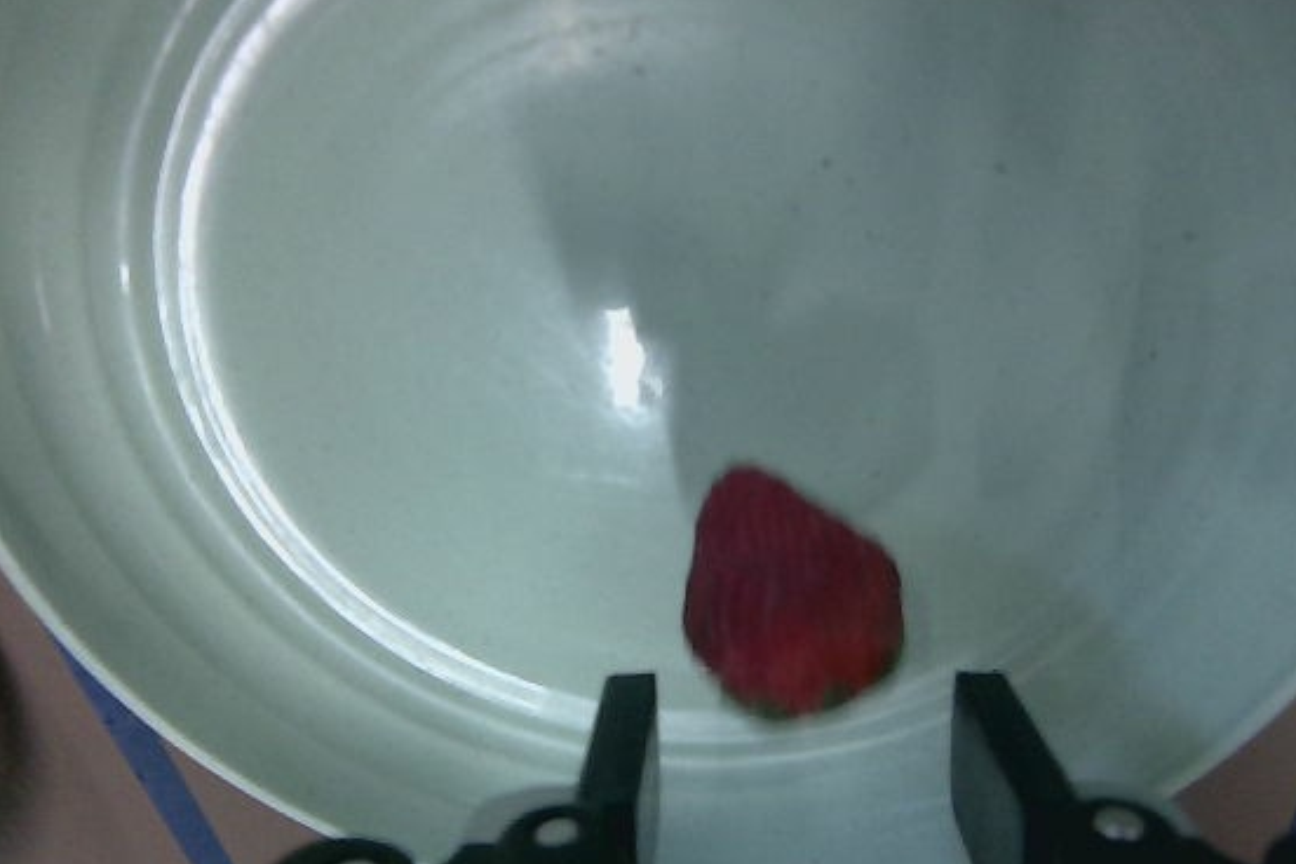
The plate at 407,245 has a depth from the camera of 14.7 centimetres.
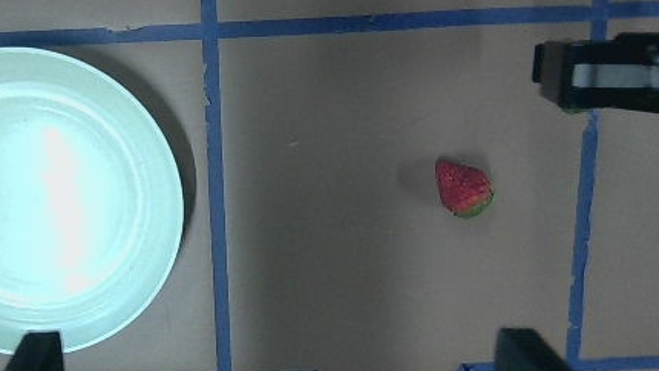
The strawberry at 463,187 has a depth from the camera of 43.6 centimetres.
